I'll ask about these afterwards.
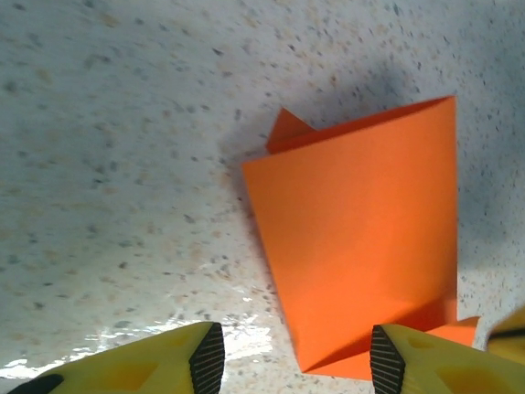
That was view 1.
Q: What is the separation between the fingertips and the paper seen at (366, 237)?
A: 2.6 inches
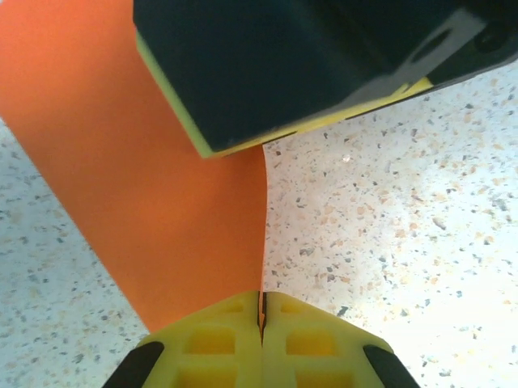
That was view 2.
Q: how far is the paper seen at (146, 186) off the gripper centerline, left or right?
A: Left by 2.1 inches
